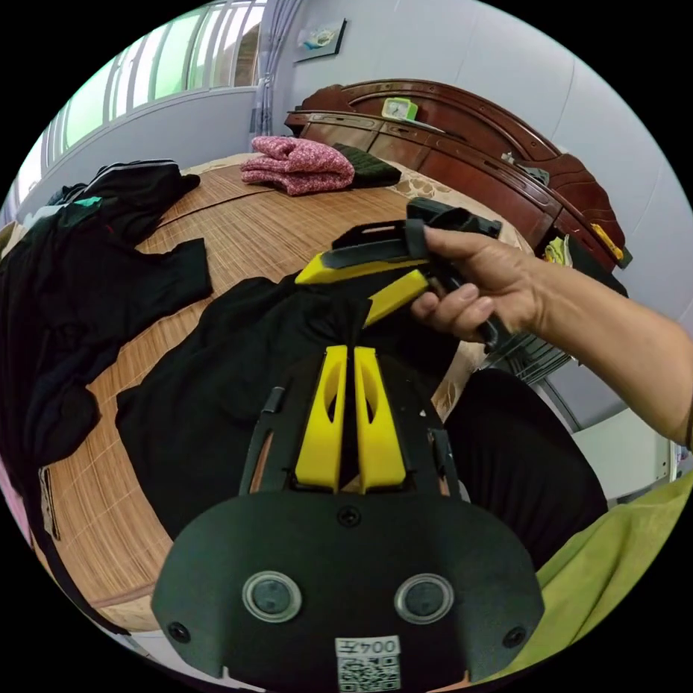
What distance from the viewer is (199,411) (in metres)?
0.192

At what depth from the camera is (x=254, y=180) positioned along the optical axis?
0.564 meters

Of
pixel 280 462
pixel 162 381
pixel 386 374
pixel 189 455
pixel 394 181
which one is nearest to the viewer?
pixel 280 462

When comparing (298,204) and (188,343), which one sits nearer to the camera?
(188,343)

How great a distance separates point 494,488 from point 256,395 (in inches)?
13.44

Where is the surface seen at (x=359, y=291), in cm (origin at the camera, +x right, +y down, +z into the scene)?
(1.9, -8.4, 31.4)

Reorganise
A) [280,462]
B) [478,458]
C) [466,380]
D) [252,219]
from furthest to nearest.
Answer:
[252,219] > [466,380] > [478,458] > [280,462]

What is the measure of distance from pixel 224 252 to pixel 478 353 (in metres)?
0.529

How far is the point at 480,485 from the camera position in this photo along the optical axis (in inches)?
8.85

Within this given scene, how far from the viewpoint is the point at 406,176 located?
2.502 ft

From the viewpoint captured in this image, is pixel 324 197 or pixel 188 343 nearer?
pixel 188 343

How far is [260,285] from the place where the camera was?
0.294m

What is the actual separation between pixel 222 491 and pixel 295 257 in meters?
0.390

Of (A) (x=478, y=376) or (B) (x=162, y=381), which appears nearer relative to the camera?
(B) (x=162, y=381)

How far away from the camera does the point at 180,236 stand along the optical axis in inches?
15.17

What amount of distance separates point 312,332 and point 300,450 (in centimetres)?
20.5

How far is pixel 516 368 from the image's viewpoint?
997mm

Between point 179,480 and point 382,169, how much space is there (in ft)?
3.557

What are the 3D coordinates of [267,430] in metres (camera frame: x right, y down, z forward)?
(-0.030, 0.032, 0.074)

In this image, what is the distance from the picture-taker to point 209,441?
18.0 cm

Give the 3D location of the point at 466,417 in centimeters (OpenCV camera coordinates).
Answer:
(18.5, 10.8, 28.3)

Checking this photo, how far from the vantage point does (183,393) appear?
199mm

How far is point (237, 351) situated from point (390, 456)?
229 millimetres
